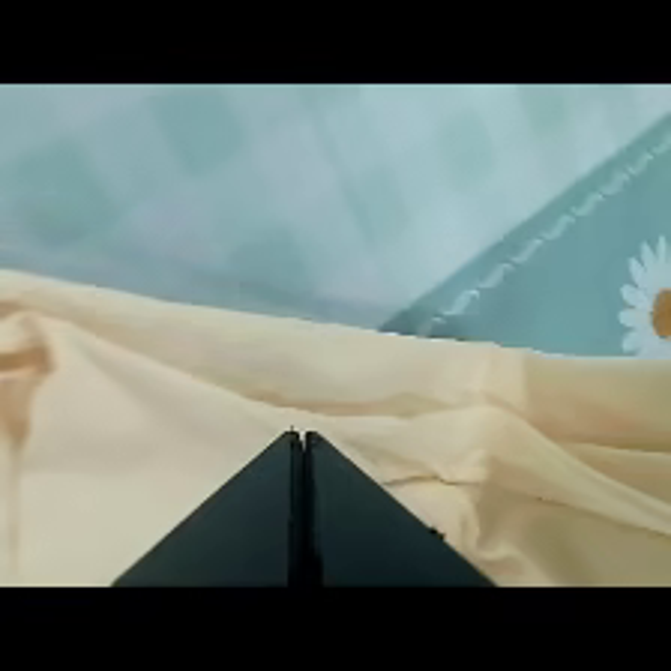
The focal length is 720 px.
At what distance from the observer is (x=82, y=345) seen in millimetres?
334

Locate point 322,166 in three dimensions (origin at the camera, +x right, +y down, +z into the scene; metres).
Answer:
(0.005, -0.097, 0.386)

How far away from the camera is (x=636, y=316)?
53.1 cm

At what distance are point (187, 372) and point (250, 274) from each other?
61 millimetres

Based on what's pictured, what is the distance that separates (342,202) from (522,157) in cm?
13.8

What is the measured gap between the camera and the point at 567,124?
0.47 meters

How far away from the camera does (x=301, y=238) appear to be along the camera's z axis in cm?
38.6

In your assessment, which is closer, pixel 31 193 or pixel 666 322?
pixel 31 193

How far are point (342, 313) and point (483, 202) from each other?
12.1cm

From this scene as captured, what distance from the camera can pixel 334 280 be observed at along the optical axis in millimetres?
400

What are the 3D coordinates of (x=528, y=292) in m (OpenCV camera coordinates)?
(0.142, -0.036, 0.475)

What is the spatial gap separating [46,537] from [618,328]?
1.335 ft

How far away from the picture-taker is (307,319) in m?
0.39

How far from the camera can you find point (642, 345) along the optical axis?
536 millimetres

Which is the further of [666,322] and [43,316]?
[666,322]

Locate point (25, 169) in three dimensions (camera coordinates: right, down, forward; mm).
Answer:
(-124, -77, 310)

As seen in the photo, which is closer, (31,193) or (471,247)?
(31,193)

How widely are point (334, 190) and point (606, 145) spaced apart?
225 millimetres

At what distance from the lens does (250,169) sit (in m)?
0.36

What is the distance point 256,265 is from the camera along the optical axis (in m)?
0.38

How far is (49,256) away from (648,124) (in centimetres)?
42.7
